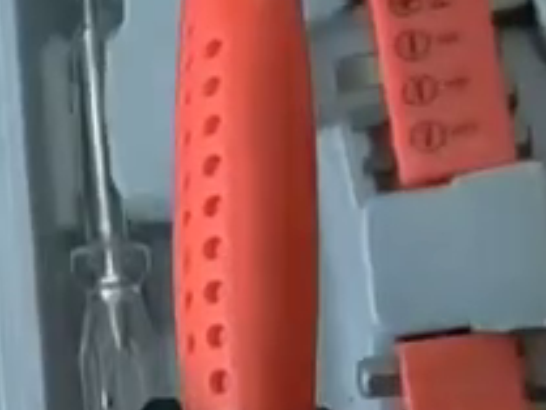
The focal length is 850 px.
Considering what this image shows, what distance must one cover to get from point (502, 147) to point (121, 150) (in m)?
0.06

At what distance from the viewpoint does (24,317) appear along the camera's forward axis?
0.14 meters

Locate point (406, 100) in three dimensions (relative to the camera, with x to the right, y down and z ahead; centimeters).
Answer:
(2.0, -1.6, 13.8)

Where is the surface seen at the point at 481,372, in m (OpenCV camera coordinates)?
(0.030, 0.025, 0.126)

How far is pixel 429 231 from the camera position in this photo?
133 mm

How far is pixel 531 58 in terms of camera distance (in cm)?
14.4

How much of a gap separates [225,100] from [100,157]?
6.1 cm

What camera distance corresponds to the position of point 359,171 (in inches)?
5.54

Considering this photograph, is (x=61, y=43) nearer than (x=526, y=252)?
No

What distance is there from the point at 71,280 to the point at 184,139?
5.6cm

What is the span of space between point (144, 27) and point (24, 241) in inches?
1.72

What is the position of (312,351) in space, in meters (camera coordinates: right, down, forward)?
(0.004, 0.015, 0.088)

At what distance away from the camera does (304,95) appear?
9.7cm

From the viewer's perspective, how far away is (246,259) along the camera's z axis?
0.287 feet

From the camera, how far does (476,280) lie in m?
0.13

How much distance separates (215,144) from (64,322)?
0.06 metres

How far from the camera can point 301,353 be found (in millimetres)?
86

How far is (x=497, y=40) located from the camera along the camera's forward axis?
0.14 m

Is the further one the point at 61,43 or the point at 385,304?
the point at 61,43
